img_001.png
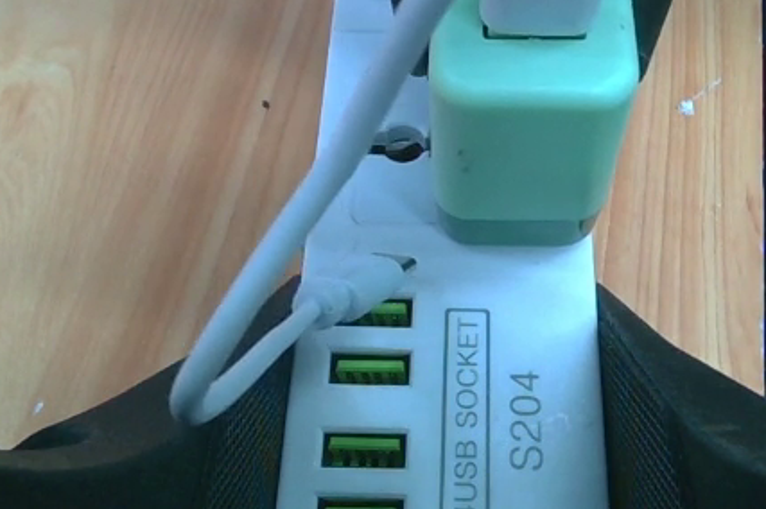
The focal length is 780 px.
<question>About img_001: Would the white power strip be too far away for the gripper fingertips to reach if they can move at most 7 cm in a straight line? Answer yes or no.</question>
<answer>No.</answer>
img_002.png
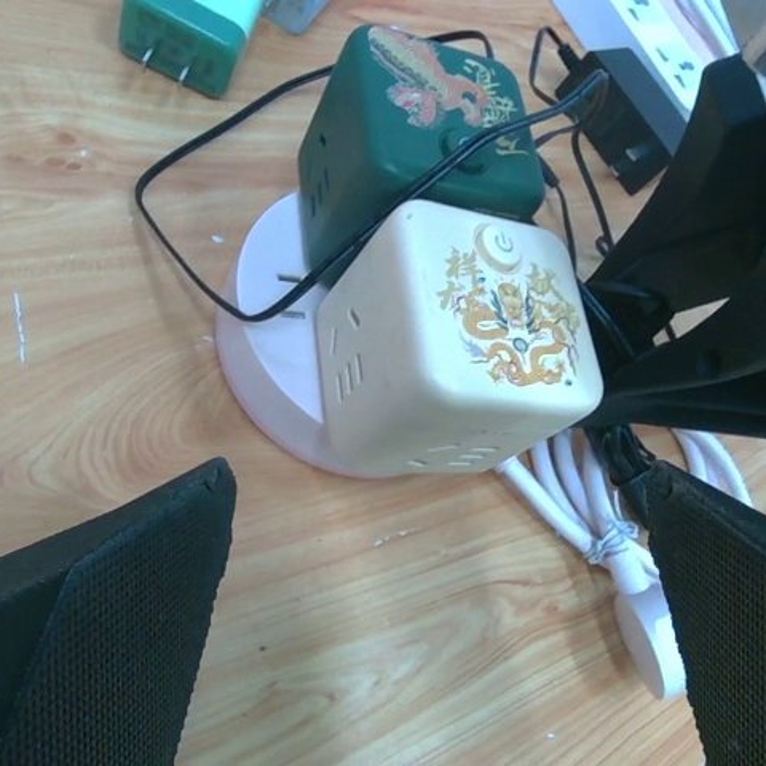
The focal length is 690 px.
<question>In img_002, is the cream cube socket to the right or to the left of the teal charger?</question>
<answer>Right.</answer>
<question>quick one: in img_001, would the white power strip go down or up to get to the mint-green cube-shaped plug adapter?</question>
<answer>Up.</answer>
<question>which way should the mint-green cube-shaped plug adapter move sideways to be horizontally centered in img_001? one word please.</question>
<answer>Left.</answer>
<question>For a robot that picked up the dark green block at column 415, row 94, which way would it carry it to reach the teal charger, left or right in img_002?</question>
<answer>Left.</answer>
